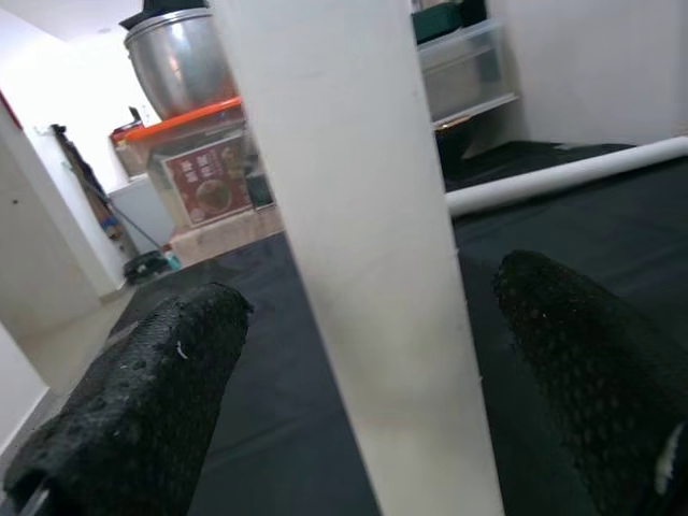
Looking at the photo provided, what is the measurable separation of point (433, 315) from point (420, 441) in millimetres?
44

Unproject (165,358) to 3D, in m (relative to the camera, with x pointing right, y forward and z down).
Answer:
(-0.029, 0.068, 0.016)

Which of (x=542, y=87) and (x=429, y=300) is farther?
(x=542, y=87)

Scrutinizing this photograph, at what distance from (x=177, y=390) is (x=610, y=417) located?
0.215ft

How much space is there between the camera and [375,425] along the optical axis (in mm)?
122

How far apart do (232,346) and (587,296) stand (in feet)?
0.235

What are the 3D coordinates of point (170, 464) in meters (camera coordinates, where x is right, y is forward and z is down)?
(-0.026, 0.064, 0.031)

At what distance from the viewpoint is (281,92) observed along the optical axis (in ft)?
0.295

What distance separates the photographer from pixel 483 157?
0.898 meters

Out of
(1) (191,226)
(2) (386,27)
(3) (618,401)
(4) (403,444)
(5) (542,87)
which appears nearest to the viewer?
(3) (618,401)

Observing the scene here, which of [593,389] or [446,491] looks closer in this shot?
[593,389]

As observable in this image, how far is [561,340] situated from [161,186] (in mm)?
1189

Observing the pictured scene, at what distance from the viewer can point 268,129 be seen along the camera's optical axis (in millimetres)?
94

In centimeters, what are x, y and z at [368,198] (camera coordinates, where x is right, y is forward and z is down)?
(0.5, 9.7, -1.3)

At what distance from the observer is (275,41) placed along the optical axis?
3.41 inches

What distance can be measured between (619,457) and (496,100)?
2.999 feet

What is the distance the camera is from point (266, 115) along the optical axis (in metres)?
0.092

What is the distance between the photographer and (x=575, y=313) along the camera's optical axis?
0.250ft

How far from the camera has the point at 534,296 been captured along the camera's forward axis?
0.290 feet

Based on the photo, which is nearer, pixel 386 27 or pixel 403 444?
pixel 386 27

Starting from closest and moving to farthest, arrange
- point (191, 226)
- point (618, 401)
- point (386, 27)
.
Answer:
point (618, 401) → point (386, 27) → point (191, 226)

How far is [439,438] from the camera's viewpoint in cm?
12.1

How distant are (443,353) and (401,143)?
1.97 inches
